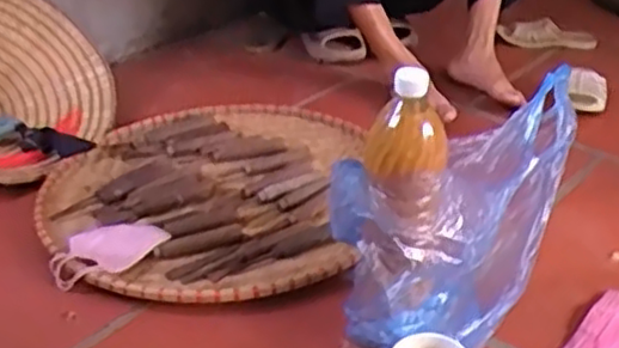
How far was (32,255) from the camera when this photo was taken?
117.4 cm

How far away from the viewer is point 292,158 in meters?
1.260

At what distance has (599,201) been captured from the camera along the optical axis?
1125 mm

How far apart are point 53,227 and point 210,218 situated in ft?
0.693

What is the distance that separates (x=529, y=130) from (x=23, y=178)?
738mm

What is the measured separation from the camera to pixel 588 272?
40.32 inches

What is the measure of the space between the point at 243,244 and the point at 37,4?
57.6 centimetres

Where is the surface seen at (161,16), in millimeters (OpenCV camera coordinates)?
(-281, -304, 1611)

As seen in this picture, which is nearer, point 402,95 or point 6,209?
point 402,95

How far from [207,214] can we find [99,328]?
9.33 inches

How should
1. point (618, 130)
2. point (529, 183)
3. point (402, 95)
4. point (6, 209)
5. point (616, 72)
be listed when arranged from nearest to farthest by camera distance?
point (402, 95) → point (529, 183) → point (6, 209) → point (618, 130) → point (616, 72)

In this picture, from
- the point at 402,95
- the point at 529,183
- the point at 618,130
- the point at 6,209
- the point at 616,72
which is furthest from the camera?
the point at 616,72

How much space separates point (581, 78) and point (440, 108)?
0.919 ft

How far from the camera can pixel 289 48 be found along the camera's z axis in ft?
5.580

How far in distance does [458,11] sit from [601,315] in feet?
2.606

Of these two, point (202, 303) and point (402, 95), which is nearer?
point (402, 95)

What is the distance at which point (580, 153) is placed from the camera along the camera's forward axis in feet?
4.180

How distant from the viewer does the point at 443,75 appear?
4.968 ft

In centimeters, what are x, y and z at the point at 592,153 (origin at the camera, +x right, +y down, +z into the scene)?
(46.9, -3.4, 128.9)

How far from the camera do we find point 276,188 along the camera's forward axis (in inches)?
45.75

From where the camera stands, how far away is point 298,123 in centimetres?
133.1

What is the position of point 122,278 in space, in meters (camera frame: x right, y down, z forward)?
(-0.219, 0.124, 0.975)
